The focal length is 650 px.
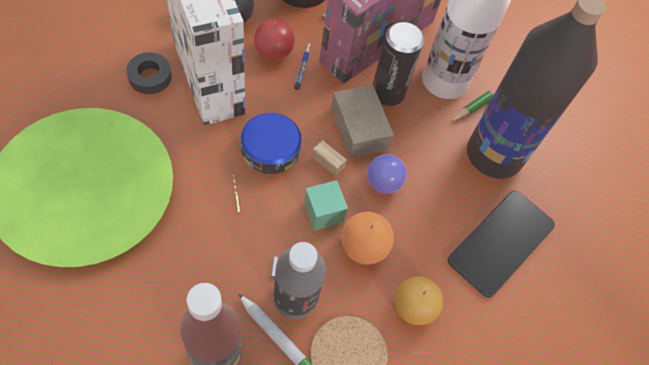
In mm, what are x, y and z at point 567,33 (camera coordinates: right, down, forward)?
(267, -164, 709)

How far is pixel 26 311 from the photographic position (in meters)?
0.784

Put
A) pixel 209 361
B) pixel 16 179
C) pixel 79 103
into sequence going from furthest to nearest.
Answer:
pixel 79 103, pixel 16 179, pixel 209 361

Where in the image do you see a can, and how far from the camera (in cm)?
(271, 143), 89.0 cm

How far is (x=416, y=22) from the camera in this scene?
1.022 metres

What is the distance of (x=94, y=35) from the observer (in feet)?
3.250

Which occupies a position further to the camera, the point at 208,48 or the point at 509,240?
the point at 509,240

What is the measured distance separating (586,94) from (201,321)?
74.0 centimetres

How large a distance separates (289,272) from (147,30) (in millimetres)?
505

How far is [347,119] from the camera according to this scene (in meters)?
0.913

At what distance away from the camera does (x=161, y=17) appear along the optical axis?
3.345 feet

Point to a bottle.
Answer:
[210, 328]

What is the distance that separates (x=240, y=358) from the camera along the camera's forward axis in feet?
2.457

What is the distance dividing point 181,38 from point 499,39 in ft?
1.707

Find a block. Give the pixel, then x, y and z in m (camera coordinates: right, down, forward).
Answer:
(325, 205), at (0.001, 0.030, 0.843)

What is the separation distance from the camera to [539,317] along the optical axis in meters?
0.845

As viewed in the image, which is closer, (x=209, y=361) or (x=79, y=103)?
(x=209, y=361)

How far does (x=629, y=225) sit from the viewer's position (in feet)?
3.031

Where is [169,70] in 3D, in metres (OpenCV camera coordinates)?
(-0.228, -0.165, 0.950)

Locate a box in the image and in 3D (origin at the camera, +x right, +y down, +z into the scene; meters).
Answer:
[211,55], at (-0.142, -0.159, 0.806)

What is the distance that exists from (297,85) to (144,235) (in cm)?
32.1
